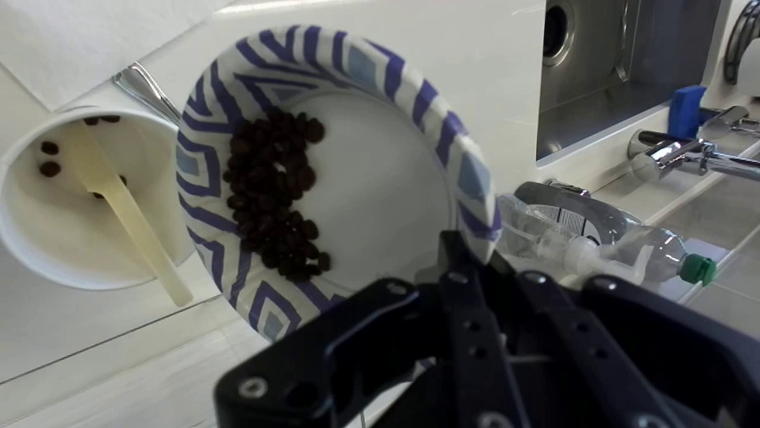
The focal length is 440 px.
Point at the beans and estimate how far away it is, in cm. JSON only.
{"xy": [266, 194], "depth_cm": 20.2}
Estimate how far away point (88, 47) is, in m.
0.264
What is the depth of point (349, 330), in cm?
10.2
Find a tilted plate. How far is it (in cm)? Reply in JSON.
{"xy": [374, 178], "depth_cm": 18.9}
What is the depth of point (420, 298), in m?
0.125
